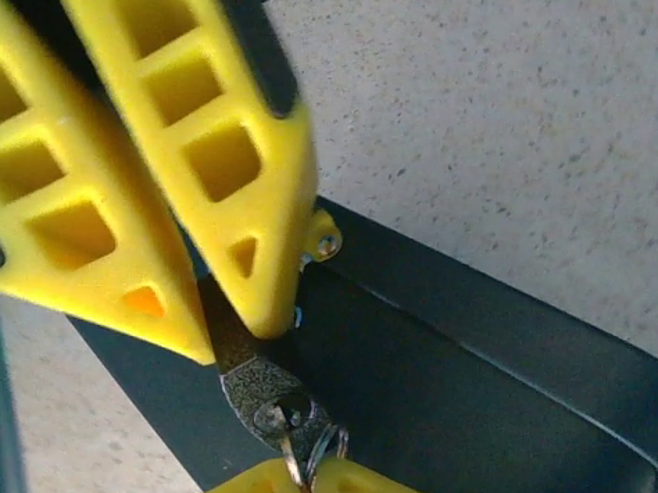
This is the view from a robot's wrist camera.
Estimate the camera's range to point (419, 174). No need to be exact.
Close to 12 inches.
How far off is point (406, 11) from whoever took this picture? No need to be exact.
It's 14 inches away.
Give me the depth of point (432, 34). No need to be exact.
Roughly 13 inches.
